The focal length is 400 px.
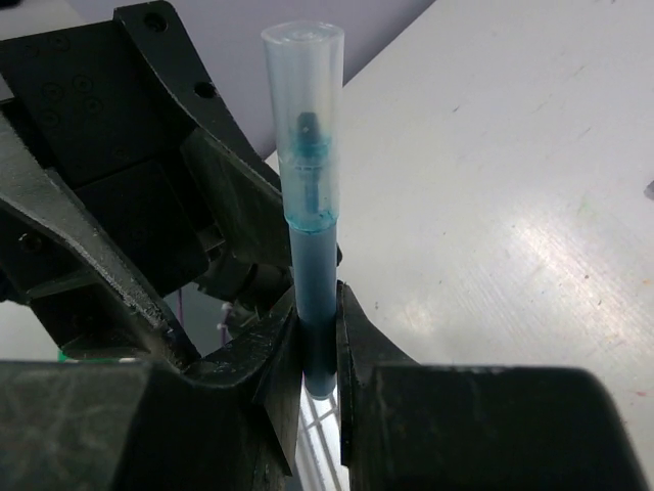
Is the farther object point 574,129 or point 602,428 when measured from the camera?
point 574,129

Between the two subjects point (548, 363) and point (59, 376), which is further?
point (548, 363)

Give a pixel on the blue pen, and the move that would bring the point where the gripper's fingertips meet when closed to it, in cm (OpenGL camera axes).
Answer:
[312,276], offset (0.0, 1.0, 5.2)

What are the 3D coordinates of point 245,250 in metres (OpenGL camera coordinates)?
(-0.034, -0.002, -0.152)

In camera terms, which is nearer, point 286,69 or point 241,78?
point 286,69

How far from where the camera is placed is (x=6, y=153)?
0.11m

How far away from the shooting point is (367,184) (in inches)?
22.87

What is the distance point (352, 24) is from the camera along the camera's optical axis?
661 millimetres

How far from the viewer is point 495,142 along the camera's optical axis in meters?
0.48

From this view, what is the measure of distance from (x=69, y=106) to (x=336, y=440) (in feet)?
1.39

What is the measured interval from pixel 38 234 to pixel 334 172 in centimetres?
11.1

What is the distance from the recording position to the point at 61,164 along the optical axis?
0.456 ft

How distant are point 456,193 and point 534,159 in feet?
0.31

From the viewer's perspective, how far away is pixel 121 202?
0.490 ft

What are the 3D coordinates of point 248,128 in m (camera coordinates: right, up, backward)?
(-0.158, 0.210, -0.730)

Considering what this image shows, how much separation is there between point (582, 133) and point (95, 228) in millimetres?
471

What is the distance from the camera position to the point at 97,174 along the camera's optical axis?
5.71 inches

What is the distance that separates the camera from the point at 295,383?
0.364 feet
